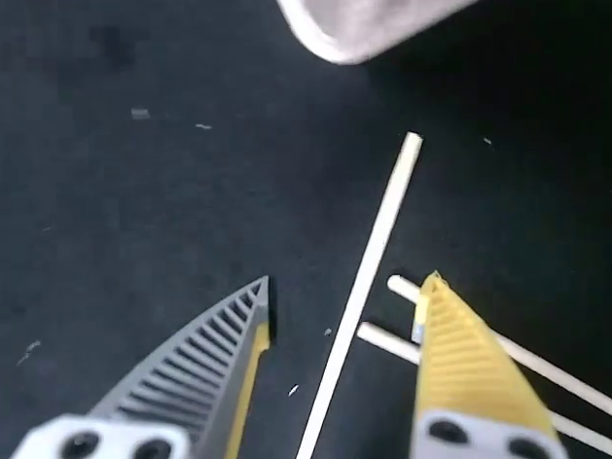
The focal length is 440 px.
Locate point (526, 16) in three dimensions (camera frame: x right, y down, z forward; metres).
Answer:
(0.075, -0.072, 0.151)

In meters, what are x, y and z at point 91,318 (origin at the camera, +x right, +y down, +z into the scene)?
(-0.091, 0.038, 0.187)

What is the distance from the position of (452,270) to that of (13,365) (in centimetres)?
19.3

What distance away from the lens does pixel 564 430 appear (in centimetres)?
18.4

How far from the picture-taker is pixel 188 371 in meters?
0.092

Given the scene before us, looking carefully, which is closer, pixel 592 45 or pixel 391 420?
pixel 592 45

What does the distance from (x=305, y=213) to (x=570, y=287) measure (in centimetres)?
10.5

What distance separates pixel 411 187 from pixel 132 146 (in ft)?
0.353

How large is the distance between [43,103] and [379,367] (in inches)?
6.65

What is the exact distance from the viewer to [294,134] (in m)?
0.165

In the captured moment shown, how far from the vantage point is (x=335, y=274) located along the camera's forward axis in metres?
0.176

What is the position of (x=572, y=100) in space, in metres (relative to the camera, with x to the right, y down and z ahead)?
(0.093, -0.045, 0.157)

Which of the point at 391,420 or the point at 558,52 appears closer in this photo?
the point at 558,52

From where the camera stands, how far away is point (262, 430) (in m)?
0.193

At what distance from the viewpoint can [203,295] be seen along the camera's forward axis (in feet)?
0.594

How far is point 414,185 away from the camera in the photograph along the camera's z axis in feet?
0.546

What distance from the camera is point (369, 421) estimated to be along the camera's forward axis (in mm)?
189

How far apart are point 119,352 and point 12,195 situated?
0.078 meters

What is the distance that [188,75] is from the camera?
163mm

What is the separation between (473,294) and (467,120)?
0.067m
